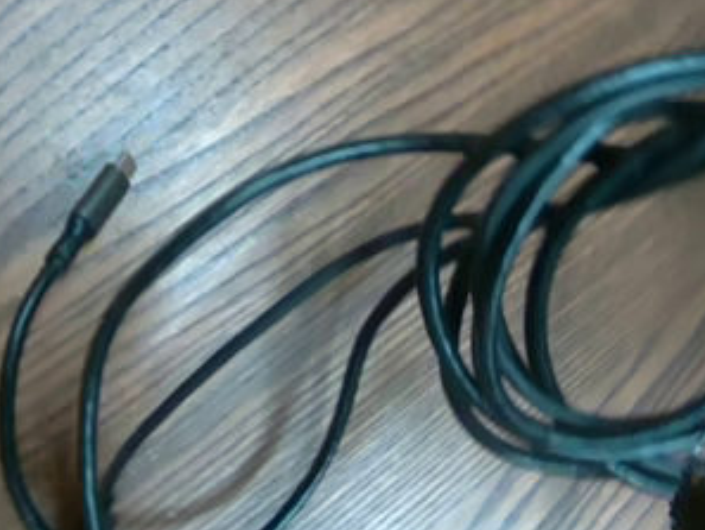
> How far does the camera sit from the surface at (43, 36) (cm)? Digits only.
23.3
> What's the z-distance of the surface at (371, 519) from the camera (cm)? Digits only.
27.1
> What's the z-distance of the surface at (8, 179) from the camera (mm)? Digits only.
231
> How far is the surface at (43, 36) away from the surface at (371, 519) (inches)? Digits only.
7.6
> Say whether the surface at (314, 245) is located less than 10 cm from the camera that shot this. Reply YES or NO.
NO.
